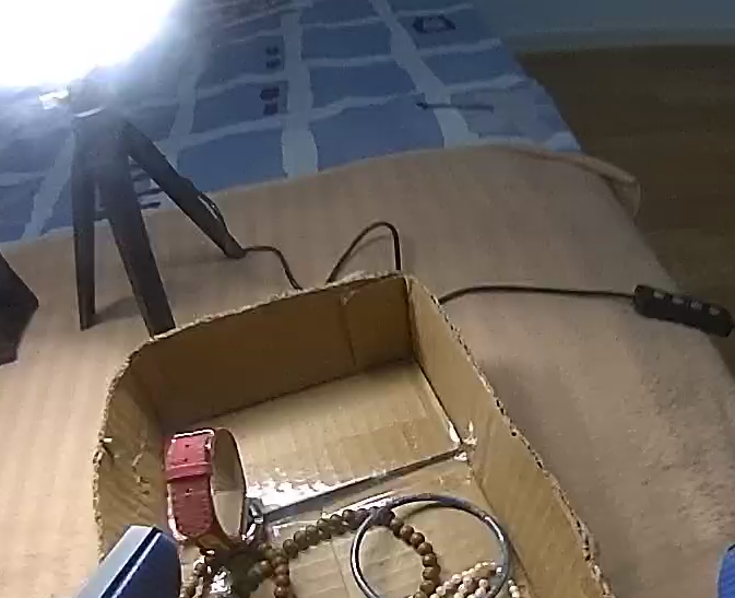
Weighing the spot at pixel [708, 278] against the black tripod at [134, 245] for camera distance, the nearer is the black tripod at [134, 245].
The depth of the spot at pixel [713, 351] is 37.5cm.
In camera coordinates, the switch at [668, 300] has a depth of 39.5cm.
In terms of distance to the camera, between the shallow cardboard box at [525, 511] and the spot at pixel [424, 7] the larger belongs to the spot at pixel [424, 7].
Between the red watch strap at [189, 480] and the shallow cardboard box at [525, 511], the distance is 14.2cm.
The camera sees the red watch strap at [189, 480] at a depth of 26.9cm.
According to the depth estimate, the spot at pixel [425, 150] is 58.5cm from the camera.
